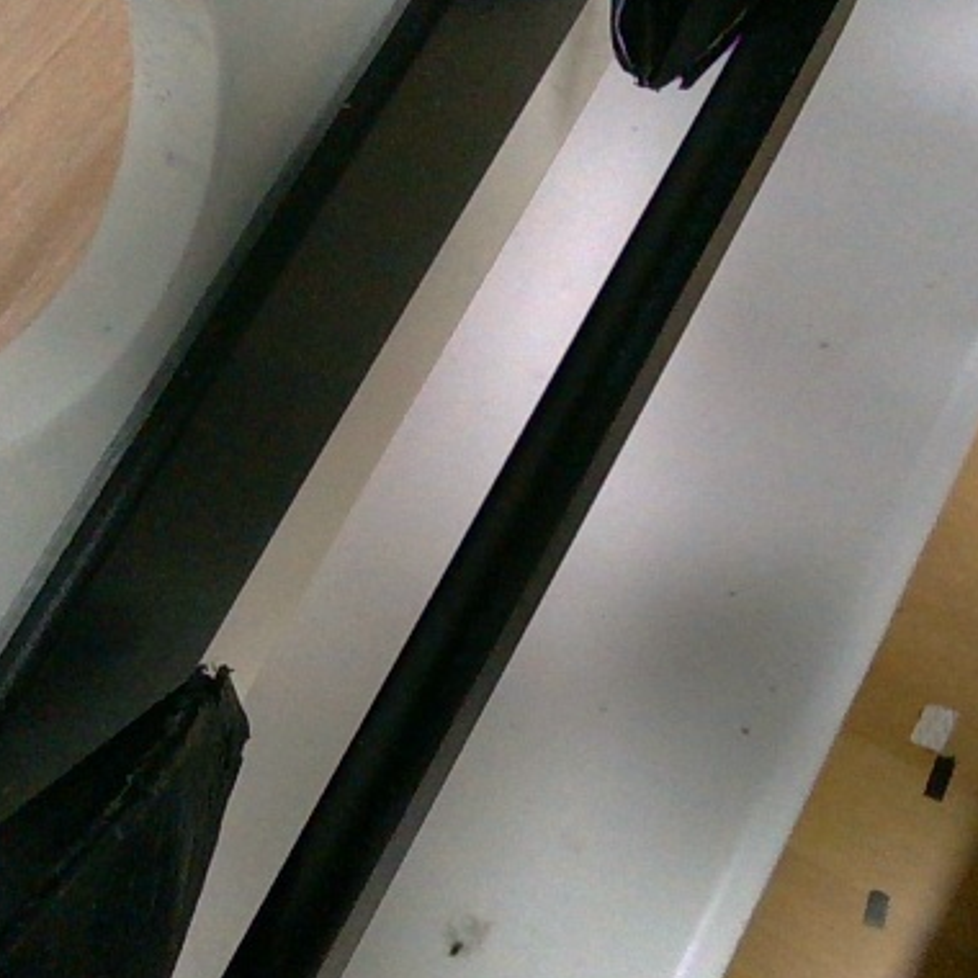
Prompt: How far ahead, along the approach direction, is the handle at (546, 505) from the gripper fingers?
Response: around 0.9 cm

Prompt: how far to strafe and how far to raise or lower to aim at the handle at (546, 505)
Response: left 0.9 cm, up 1.5 cm

